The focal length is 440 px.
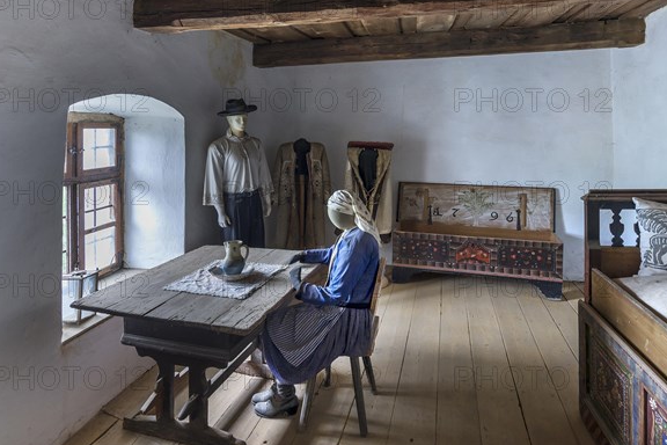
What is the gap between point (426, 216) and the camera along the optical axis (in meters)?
4.86

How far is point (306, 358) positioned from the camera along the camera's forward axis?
2.02 m

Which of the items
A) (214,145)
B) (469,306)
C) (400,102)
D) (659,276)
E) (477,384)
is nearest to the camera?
(659,276)

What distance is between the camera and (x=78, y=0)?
2.21m

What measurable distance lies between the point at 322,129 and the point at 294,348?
344 cm

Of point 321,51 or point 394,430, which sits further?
point 321,51

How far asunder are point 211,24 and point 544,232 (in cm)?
370

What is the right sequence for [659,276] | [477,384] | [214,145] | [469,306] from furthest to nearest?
[469,306] → [214,145] → [477,384] → [659,276]

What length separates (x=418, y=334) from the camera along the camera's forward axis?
134 inches

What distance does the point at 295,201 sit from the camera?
4.59 meters

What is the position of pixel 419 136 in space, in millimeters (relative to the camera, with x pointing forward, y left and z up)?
(4852, -955, 955)

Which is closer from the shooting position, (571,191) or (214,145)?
(214,145)

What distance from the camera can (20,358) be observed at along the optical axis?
1959mm

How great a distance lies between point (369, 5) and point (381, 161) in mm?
2109

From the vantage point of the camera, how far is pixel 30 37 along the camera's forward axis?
194 centimetres

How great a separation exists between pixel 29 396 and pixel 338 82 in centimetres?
407

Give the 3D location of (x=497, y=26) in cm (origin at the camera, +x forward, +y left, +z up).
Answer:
(401, -150, 180)

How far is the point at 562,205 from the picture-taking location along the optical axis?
456cm

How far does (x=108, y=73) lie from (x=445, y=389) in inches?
104

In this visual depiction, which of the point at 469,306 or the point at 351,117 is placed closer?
the point at 469,306

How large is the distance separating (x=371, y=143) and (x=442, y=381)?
8.51ft

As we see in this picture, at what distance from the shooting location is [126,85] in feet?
8.40

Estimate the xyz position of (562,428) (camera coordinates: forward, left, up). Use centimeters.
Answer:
(223, -117, -105)
